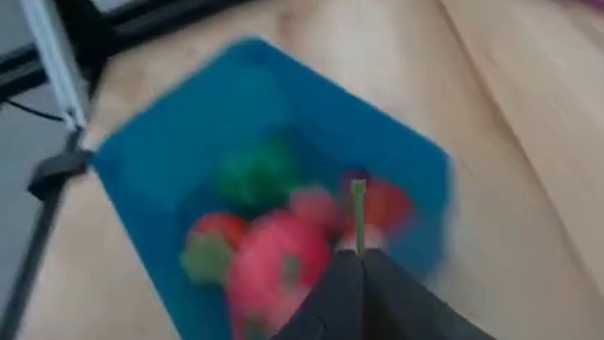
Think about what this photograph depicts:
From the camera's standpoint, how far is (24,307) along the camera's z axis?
316 millimetres

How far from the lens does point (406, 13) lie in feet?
1.191

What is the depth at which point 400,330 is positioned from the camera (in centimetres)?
6.5

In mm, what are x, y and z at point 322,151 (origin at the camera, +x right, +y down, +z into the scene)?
(13, -11, 282)

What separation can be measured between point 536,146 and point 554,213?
0.044 meters

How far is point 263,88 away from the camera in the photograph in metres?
0.299

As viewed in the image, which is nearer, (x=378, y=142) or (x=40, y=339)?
(x=378, y=142)

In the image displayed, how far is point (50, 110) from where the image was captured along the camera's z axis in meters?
0.490

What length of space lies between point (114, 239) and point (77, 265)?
0.106ft

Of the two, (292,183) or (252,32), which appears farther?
(252,32)

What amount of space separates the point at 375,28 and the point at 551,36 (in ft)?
0.432

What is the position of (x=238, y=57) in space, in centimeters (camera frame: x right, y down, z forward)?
(-4.0, -7.1, 28.9)

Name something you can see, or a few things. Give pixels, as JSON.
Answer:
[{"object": "green stem", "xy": [358, 206]}]

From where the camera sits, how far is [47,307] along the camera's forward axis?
0.308 metres

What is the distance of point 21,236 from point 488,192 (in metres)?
0.363

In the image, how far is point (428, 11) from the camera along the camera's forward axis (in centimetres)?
35.3

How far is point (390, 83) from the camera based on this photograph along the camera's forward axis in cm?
31.8

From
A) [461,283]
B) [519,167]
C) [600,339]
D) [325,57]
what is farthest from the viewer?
[325,57]
